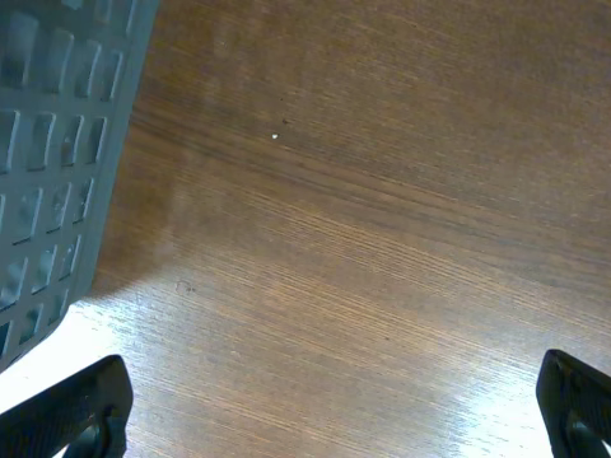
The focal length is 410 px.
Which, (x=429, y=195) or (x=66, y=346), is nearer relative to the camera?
(x=429, y=195)

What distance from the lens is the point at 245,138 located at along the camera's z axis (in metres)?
0.280

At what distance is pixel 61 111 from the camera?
20.3 cm

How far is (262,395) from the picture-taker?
12.29 inches

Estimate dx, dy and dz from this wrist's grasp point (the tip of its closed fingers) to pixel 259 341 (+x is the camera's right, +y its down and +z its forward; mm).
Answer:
(-40, 48, 210)

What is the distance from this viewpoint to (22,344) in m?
0.240

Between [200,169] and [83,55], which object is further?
[200,169]

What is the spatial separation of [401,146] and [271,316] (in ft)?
0.487

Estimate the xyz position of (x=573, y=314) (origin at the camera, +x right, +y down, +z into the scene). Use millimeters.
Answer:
(181, 58, 263)

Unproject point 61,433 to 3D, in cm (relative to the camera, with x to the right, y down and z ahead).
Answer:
(-4.5, 3.8, 7.9)

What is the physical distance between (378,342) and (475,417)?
9.0 cm

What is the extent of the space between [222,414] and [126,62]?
0.253 metres

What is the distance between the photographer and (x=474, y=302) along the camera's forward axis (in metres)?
0.273

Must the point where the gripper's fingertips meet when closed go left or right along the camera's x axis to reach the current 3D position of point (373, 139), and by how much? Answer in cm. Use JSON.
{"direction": "right", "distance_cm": 3.8}

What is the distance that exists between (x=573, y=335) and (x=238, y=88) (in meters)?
0.279

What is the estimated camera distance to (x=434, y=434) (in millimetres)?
295

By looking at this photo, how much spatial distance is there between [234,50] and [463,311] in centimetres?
23.1

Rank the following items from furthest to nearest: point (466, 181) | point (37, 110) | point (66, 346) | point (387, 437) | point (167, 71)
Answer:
point (66, 346), point (387, 437), point (167, 71), point (466, 181), point (37, 110)

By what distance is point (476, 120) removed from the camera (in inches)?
9.95

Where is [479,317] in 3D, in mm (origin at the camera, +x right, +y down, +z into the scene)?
(119, 61, 274)

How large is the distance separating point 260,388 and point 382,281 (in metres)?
0.124

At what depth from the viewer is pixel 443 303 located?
0.908 ft

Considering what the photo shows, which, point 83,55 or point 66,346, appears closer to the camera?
point 83,55

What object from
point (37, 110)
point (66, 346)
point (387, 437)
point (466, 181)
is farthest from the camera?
point (66, 346)

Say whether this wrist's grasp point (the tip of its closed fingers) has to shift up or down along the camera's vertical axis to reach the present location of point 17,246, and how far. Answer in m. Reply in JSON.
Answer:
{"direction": "up", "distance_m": 0.026}

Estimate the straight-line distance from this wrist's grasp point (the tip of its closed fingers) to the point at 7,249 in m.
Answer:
0.178

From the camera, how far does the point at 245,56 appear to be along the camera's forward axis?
0.886 feet
